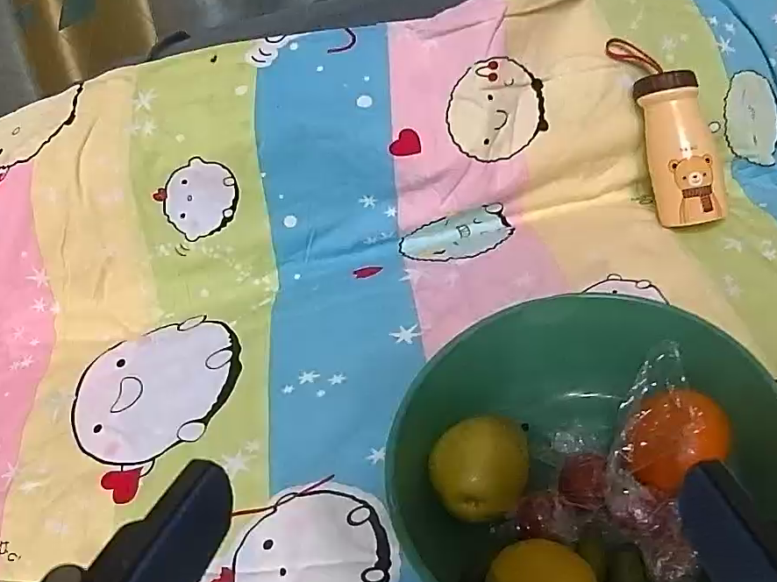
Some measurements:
**Would the left arm have the shorter reach to the round green plastic bowl near (550, 365), if arms stood at the photo's left and right edges?
A) no
B) yes**
A

**Turning the image 90 degrees counterclockwise, in which half would the round green plastic bowl near (550, 365) land, bottom or top?
A) top
B) bottom**
A

